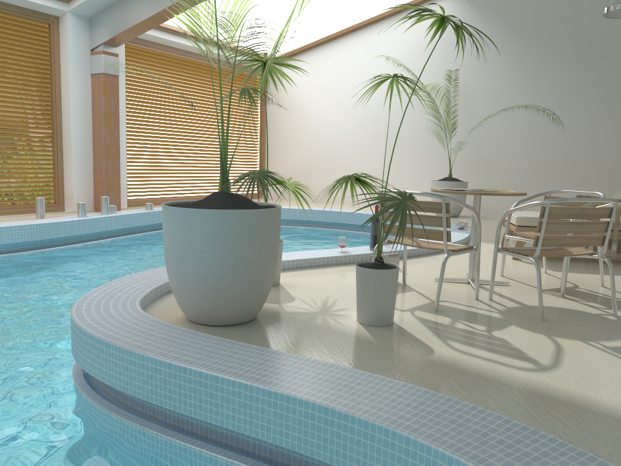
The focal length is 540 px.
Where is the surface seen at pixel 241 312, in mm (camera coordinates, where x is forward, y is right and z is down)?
(2888, -370, 428)

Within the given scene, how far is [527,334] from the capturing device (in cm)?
293

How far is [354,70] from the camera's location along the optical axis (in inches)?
455

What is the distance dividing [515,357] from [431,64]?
9136 millimetres

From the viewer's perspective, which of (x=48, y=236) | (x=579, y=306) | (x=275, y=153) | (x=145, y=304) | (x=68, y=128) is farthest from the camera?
(x=275, y=153)

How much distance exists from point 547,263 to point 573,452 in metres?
3.93

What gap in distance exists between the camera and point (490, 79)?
33.1 ft

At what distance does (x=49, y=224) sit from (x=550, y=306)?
5.71 meters

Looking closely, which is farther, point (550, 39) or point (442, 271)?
point (550, 39)

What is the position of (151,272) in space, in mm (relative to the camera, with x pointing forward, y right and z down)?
(3846, -1134, 284)

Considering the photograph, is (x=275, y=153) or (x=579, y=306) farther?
(x=275, y=153)

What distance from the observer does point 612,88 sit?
9.08 metres

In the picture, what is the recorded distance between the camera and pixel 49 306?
13.5ft

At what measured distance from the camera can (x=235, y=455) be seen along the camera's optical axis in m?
2.10

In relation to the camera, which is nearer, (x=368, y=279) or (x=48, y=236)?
(x=368, y=279)

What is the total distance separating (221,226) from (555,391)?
66.1 inches

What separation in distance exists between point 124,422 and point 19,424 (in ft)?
1.43

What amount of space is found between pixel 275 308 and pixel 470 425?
1759mm

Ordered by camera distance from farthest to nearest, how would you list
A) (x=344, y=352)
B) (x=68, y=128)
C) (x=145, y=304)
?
1. (x=68, y=128)
2. (x=145, y=304)
3. (x=344, y=352)

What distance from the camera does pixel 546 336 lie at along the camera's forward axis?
290cm

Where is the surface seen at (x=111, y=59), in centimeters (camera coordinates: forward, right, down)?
(852, -315, -274)

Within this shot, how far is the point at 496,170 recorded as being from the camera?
10.2 metres

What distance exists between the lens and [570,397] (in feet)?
6.97
